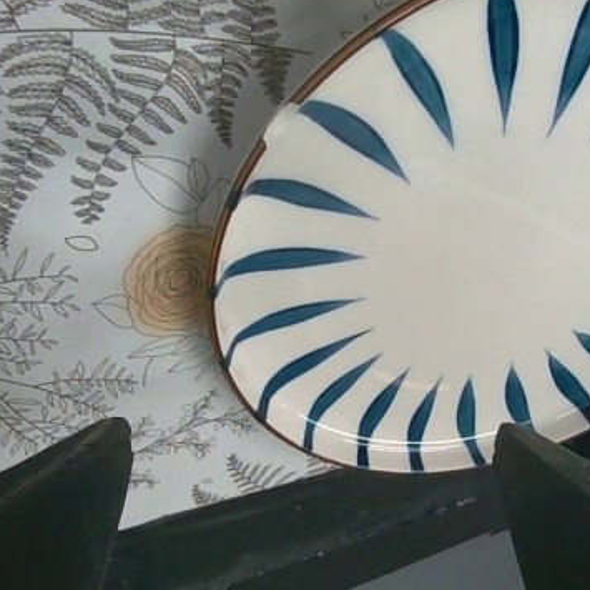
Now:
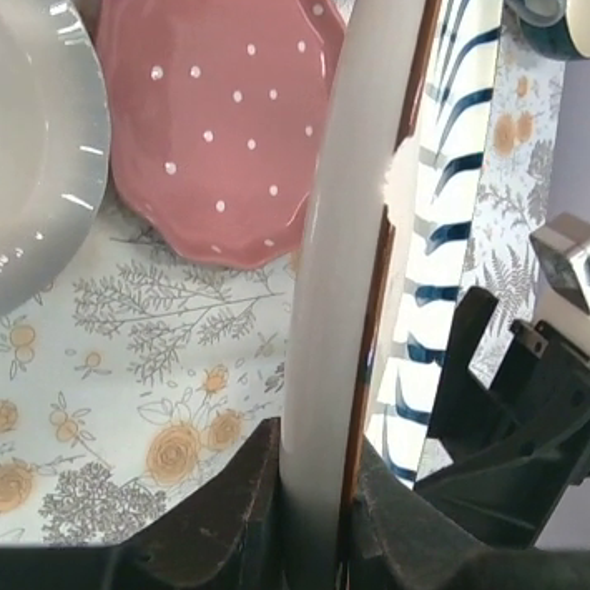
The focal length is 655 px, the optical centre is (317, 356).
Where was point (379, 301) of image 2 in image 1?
moved
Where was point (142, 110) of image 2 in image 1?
out of view
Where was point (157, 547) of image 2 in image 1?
on the gripper
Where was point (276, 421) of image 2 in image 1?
moved
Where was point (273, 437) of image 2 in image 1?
on the gripper
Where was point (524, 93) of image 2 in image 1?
out of view
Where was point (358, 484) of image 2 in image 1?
on the gripper
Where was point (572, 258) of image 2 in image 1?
out of view
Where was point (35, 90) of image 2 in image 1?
out of view
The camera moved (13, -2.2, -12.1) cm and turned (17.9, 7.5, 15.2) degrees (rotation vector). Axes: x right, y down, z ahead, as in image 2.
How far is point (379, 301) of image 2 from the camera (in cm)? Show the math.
Same point in image 1: it moved, so can't triangulate
Depth ≈ 9.1 cm
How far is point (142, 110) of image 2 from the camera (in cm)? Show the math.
Same point in image 1: out of view, so can't triangulate
Depth ≈ 34.8 cm
